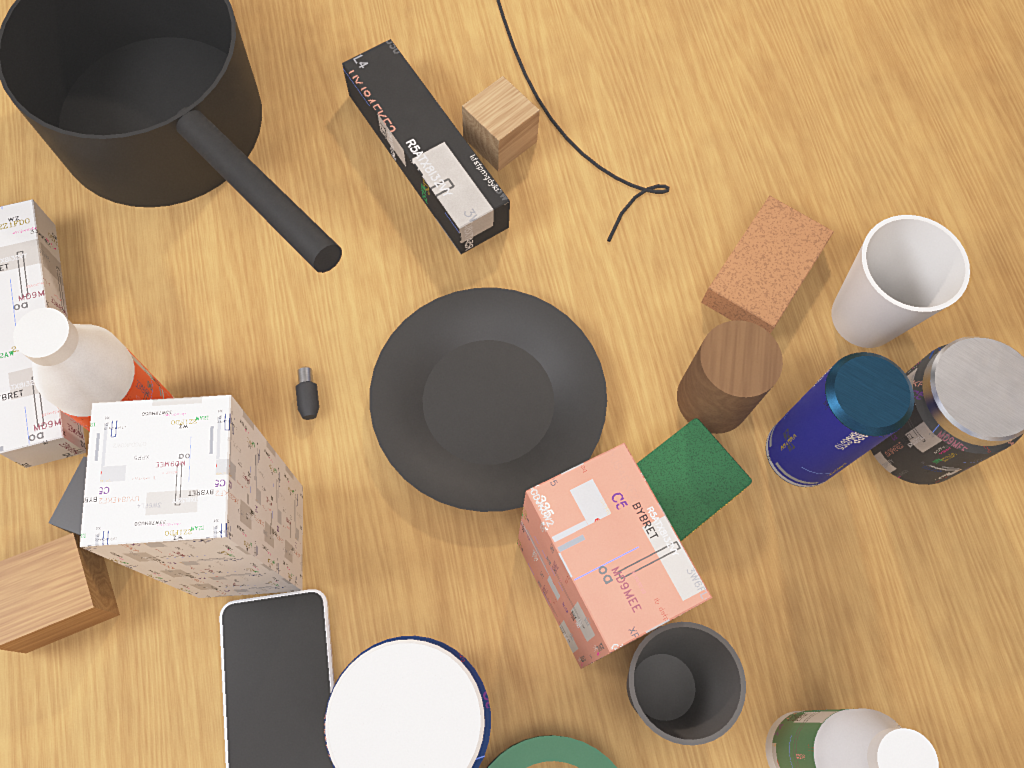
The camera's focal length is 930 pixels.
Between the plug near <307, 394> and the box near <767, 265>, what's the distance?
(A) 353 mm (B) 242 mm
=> A
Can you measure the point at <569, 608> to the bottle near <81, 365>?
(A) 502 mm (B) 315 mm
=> B
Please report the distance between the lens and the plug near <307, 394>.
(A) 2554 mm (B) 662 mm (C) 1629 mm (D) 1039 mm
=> B
